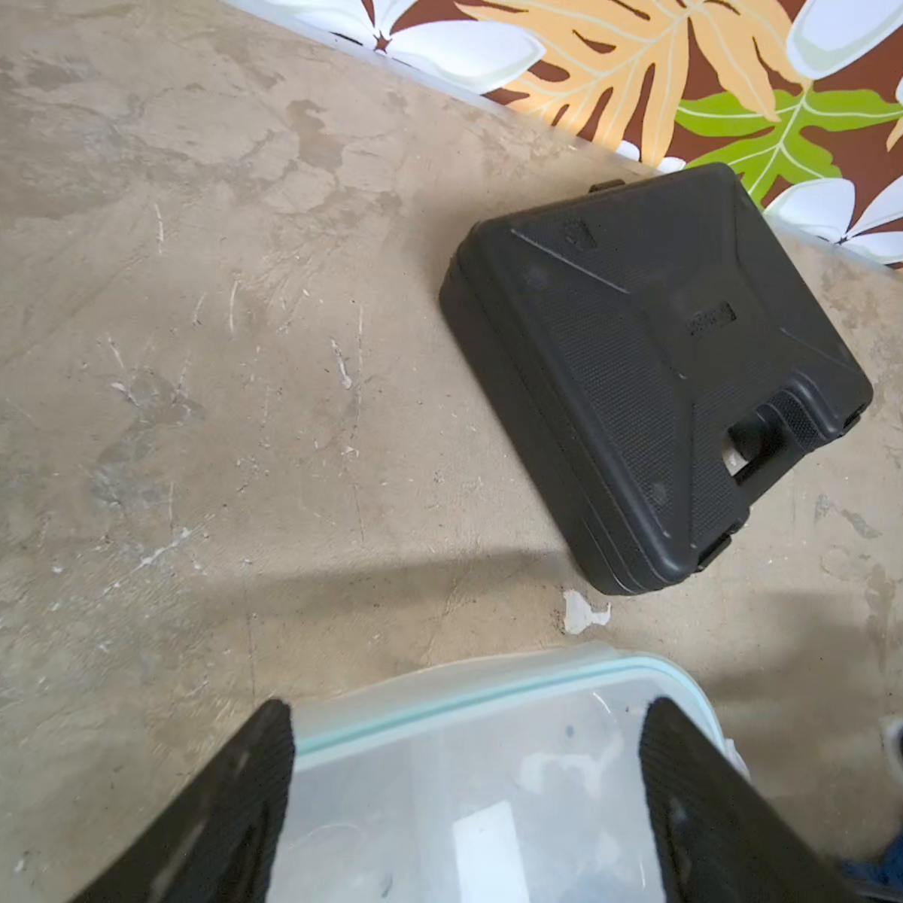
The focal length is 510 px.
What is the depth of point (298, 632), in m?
0.215
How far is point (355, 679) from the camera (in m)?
0.216
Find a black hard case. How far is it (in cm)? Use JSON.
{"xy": [649, 340], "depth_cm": 26.0}
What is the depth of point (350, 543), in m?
0.234
